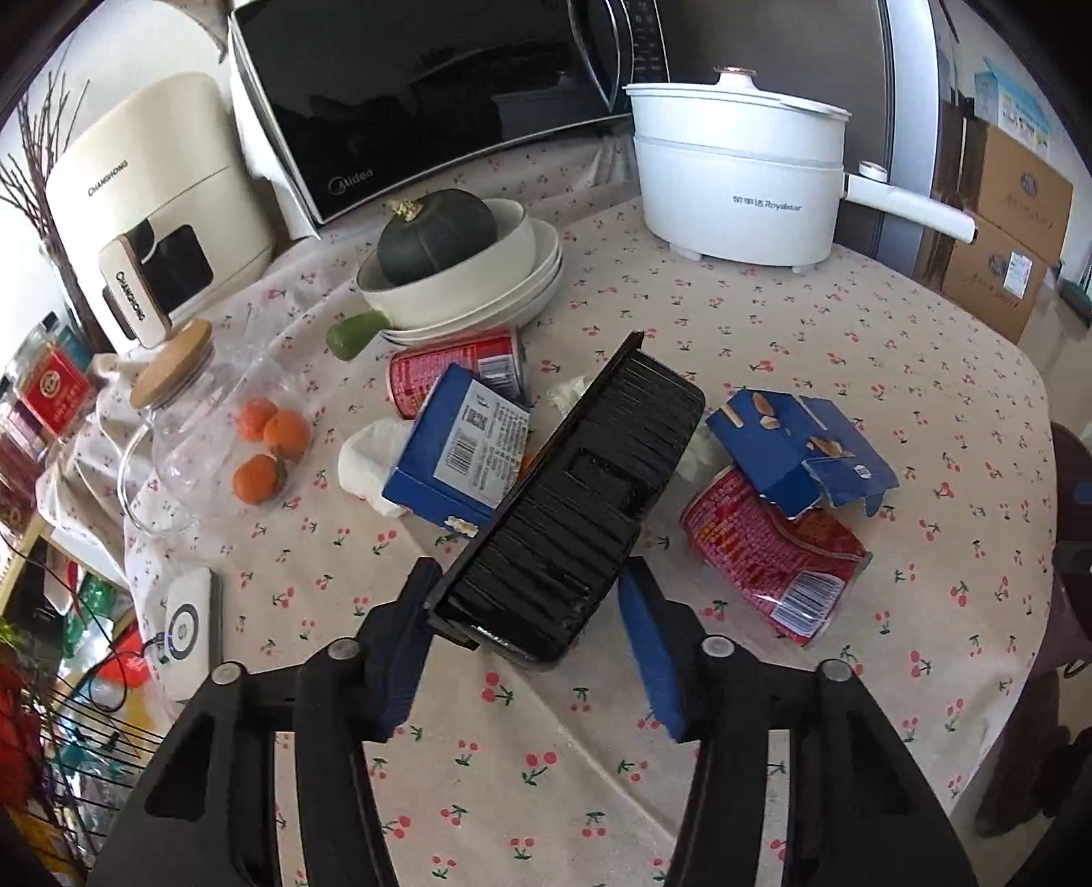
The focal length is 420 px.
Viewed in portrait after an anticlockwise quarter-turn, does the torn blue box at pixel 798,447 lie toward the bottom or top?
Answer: Top.
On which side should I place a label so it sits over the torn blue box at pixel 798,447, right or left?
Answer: Right.
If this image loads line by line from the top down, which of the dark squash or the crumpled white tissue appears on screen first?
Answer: The dark squash.
